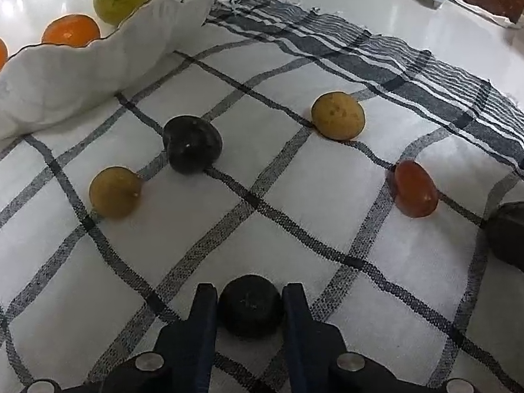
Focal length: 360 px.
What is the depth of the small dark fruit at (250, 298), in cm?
12.7
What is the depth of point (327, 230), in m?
0.149
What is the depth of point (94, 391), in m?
0.071
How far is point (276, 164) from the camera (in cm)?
17.4
